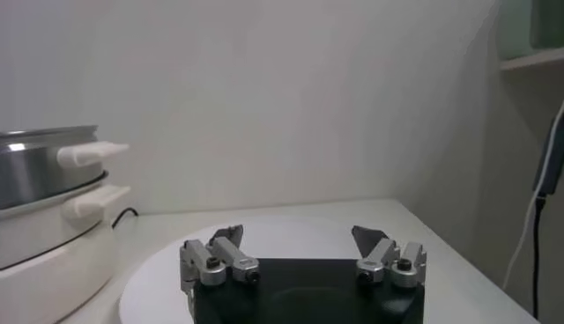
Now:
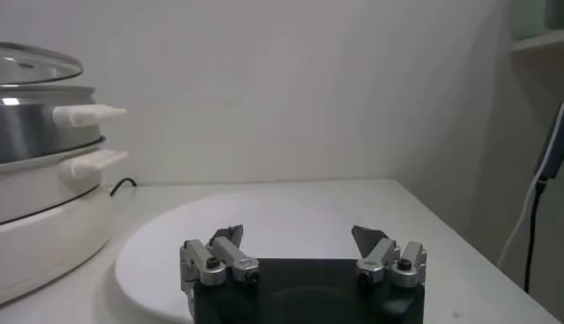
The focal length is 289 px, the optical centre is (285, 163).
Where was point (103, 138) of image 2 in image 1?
[106, 173]
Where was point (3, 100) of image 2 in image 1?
[10, 146]
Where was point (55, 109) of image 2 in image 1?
[59, 151]
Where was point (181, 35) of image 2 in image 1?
[181, 67]
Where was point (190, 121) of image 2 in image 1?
[191, 149]
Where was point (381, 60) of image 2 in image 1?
[375, 83]
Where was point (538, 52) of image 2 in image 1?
[527, 70]
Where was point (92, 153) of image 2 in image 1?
[96, 190]
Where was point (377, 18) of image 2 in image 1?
[370, 44]
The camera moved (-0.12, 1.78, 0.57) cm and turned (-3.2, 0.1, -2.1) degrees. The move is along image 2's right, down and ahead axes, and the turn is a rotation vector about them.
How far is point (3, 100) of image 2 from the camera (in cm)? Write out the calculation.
Same point in image 1: (10, 146)
Lens distortion: small
Without the rotation = (10, 146) rotated by (3.2, -0.1, 2.1) degrees = (9, 120)
Parallax in y = 120 - 100 = 20 px
Pixels from centre = 120 - 163 = -43 px
Depth = (focal length * move down - pixels from centre * move ahead) / parallax = (289 * 1.78 - (-43) * 0.57) / 20 = (514.42 - (-24.51)) / 20 = 538.93 / 20 = 26.9 cm
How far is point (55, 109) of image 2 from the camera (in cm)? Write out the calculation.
Same point in image 1: (59, 151)
Lens distortion: small
Without the rotation = (59, 151) rotated by (3.2, -0.1, 2.1) degrees = (58, 126)
Parallax in y = 126 - 109 = 17 px
Pixels from centre = 126 - 163 = -37 px
Depth = (focal length * move down - pixels from centre * move ahead) / parallax = (289 * 1.78 - (-37) * 0.57) / 17 = (514.42 - (-21.09)) / 17 = 535.51 / 17 = 31.5 cm
